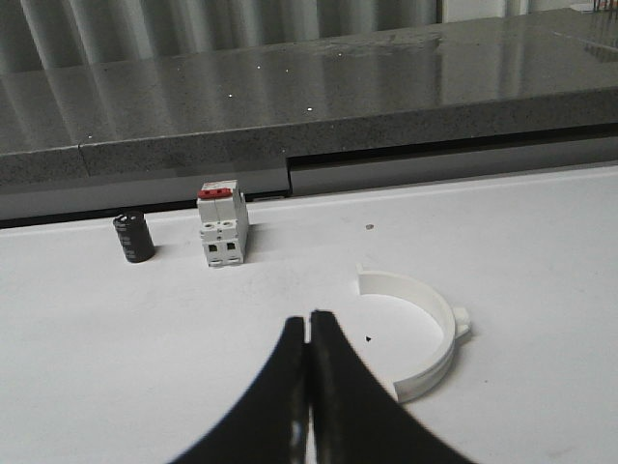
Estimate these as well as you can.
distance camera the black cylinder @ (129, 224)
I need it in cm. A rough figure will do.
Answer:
47 cm
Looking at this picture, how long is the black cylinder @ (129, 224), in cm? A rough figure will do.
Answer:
5 cm
